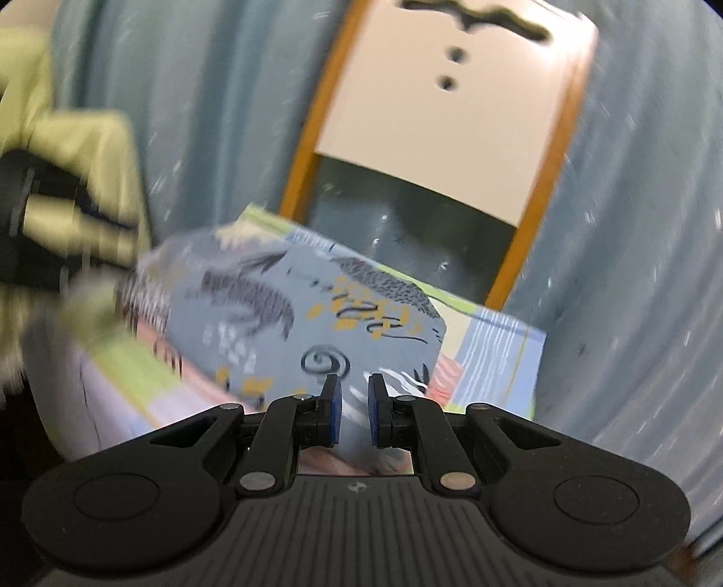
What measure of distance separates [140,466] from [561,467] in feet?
0.287

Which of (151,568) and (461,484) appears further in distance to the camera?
(461,484)

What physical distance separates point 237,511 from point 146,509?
17 millimetres

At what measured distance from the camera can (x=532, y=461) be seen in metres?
0.060

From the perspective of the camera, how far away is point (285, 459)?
0.066 metres

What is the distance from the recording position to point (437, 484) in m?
0.058

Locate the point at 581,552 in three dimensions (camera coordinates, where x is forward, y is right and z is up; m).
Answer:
(0.034, 0.035, -0.038)

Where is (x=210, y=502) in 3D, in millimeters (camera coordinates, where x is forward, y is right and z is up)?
(49, -26, -34)

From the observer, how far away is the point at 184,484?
53 mm

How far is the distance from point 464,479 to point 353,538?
2.6 centimetres

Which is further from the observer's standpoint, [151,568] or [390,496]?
[390,496]

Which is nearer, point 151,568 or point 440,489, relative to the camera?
point 151,568

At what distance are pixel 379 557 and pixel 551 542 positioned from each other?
28 millimetres

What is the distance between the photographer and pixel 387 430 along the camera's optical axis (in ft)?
0.323

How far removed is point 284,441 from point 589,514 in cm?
6.6

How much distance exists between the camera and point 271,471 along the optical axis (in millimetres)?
61

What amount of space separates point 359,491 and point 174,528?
0.034 metres

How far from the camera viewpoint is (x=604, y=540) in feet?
0.112

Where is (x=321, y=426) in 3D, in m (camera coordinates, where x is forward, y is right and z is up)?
(0.094, -0.010, -0.034)

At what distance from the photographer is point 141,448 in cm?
6.1

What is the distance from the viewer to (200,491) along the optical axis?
52mm
